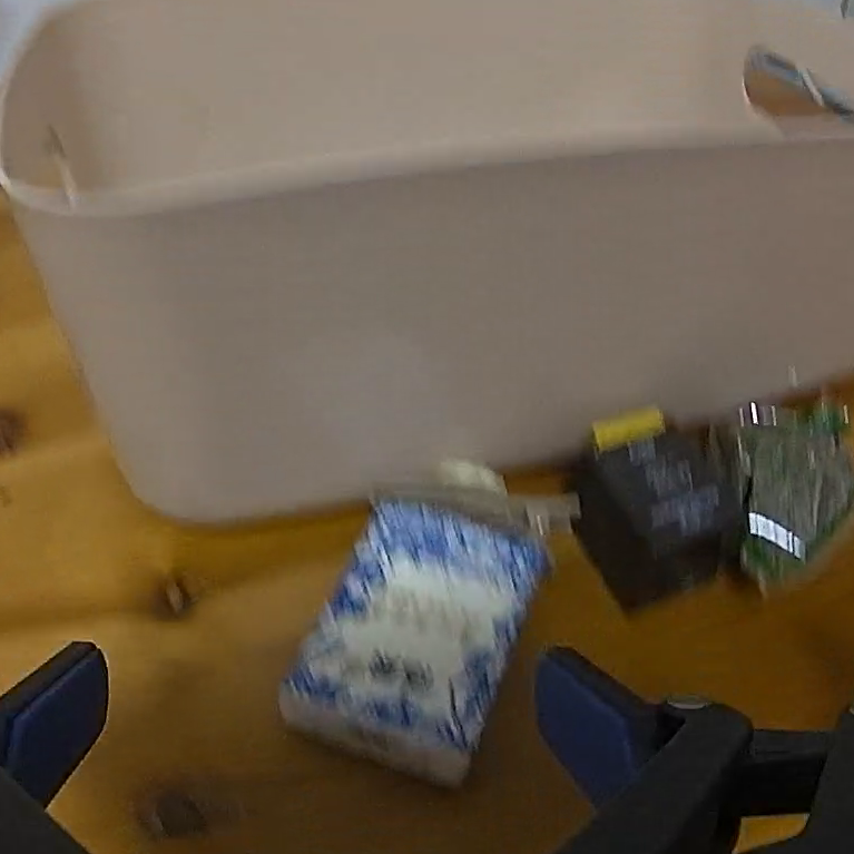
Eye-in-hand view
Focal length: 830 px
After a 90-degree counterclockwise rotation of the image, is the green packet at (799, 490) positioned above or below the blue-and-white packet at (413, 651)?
above
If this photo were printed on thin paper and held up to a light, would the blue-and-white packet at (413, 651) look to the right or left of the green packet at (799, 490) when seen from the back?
right
